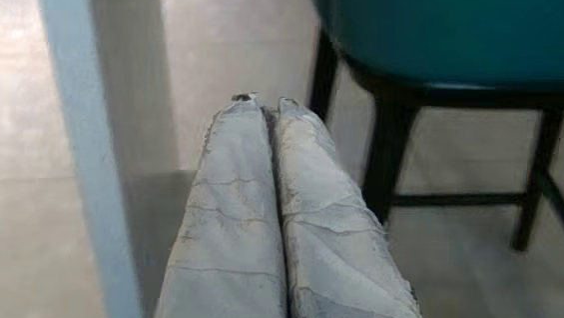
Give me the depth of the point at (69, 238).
4.1 feet
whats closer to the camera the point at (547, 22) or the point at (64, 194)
the point at (547, 22)
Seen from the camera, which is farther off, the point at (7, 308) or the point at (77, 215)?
the point at (77, 215)
